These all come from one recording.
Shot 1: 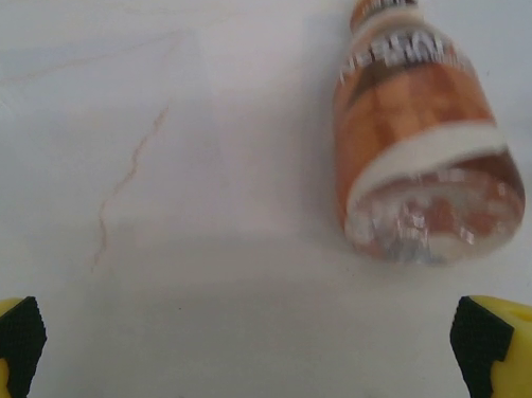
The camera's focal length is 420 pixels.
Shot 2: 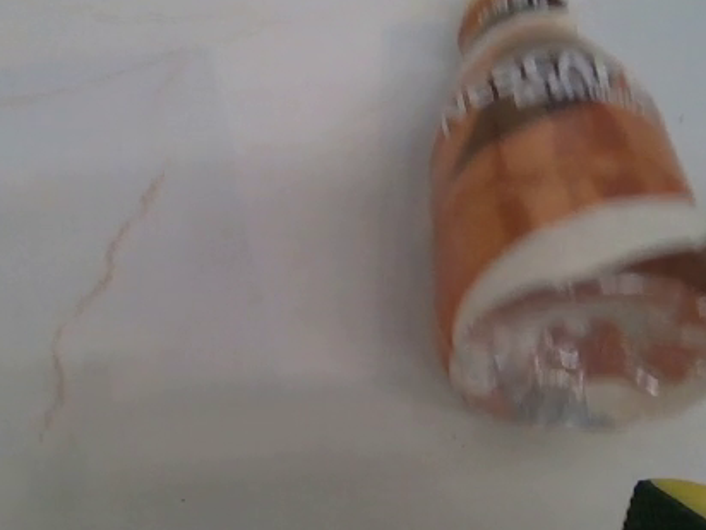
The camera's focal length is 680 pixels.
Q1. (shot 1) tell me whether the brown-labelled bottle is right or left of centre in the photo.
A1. Right.

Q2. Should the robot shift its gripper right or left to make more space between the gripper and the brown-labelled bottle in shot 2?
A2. Left.

